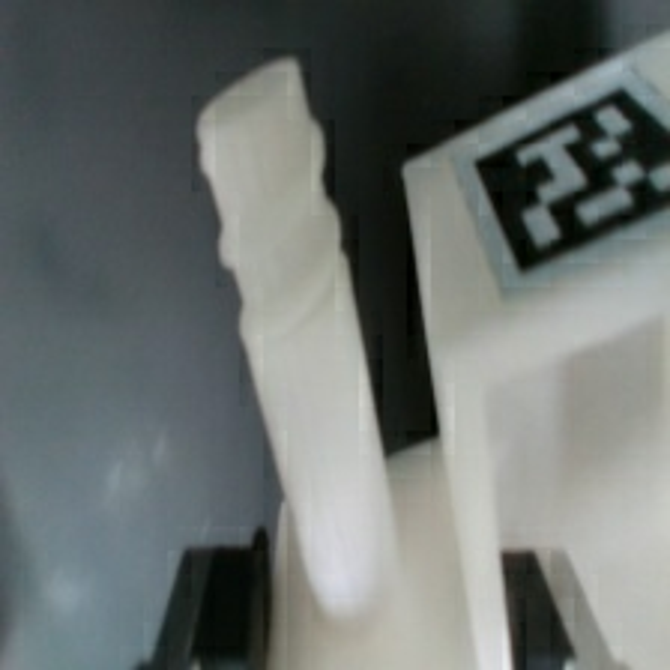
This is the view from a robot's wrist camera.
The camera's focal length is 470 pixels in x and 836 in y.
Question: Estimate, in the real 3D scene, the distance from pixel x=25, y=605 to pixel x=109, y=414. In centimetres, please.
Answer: 4.6 centimetres

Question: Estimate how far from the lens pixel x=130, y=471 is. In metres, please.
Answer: 0.114 metres

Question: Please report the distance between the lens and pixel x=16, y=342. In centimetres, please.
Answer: 10.6 centimetres

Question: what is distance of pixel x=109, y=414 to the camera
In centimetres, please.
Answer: 11.0 centimetres

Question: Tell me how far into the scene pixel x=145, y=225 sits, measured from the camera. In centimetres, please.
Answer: 9.8 centimetres

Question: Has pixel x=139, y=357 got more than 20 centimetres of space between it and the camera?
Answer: nope

